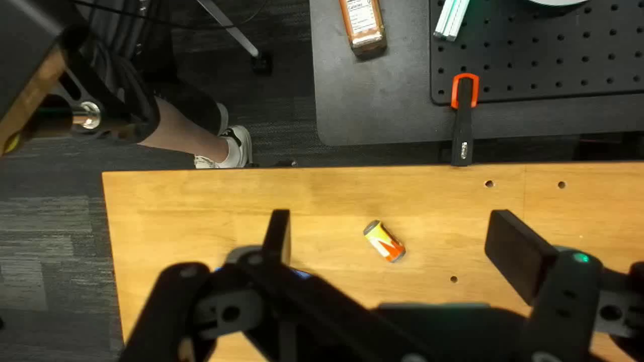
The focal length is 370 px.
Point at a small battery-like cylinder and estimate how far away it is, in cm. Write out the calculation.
Location: (388, 245)
Endpoints: (368, 225), (399, 258)
Span in the image = √((399 − 368)² + (258 − 225)²) = 45 px
Physical span ≈ 5.7 cm
Depth = focal length × physical span / span in the image = 370 × 5.7 / 45 = 46.9 cm
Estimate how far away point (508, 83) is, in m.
0.431
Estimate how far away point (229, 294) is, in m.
0.110
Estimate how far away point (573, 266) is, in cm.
11.1
